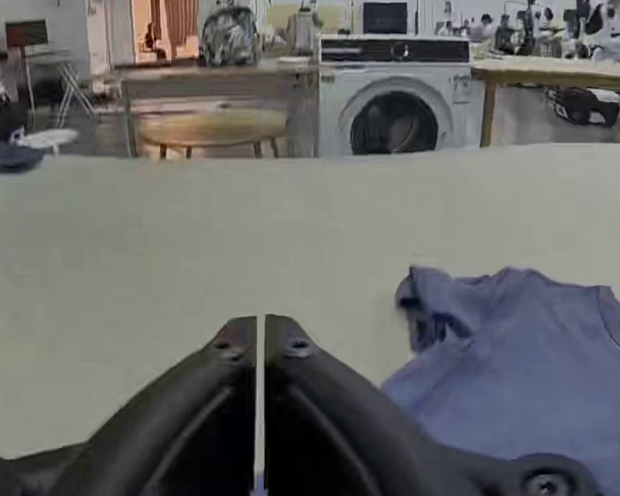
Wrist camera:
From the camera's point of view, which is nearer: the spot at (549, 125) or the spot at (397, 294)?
The spot at (397, 294).

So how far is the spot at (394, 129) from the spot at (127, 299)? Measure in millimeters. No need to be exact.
Approx. 1361 mm.

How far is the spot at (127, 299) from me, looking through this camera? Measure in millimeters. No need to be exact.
Approx. 483 mm.

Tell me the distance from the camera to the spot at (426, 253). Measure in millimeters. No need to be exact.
Approx. 607 mm.

